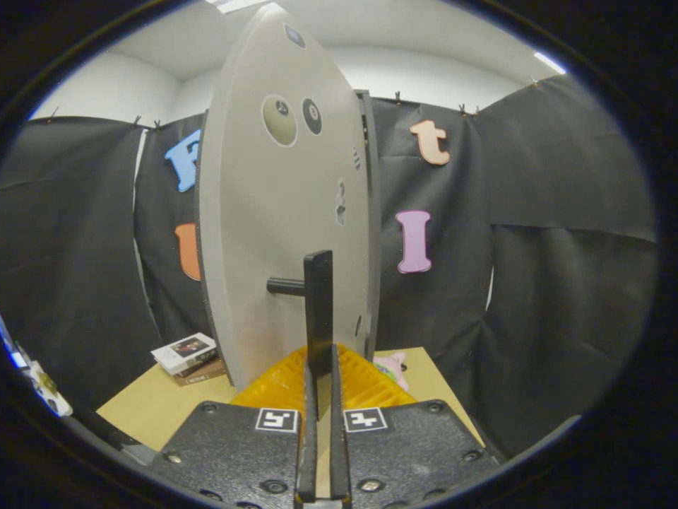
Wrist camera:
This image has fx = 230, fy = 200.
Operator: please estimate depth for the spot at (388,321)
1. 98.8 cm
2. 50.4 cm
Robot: 1
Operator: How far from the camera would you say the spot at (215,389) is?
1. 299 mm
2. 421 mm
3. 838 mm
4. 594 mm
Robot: 4
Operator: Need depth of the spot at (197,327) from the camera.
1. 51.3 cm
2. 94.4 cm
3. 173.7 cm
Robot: 2
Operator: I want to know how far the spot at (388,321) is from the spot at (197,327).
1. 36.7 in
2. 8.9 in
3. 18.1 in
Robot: 1
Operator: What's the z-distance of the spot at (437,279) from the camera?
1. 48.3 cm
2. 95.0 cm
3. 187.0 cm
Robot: 2
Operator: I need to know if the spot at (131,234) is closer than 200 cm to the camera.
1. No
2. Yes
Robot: 2
